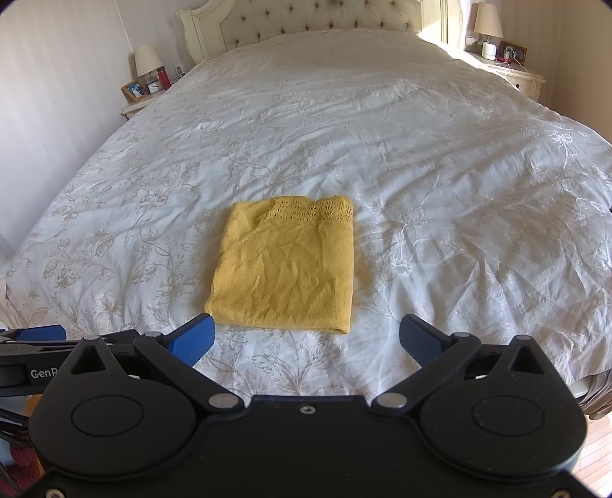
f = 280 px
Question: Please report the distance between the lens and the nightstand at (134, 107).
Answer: 1548 millimetres

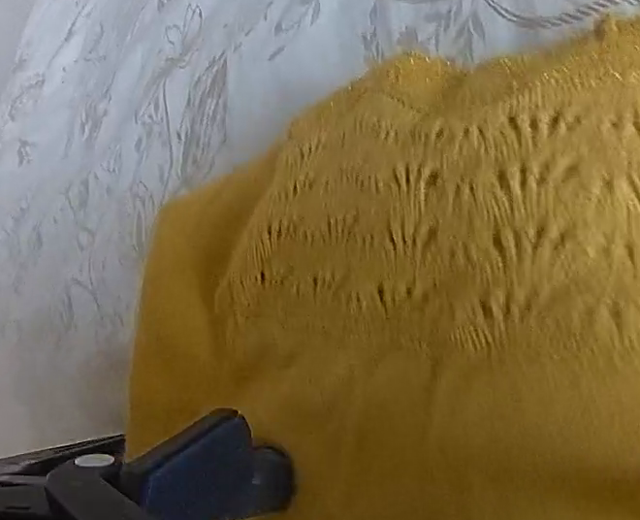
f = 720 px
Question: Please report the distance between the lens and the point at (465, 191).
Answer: 129 millimetres

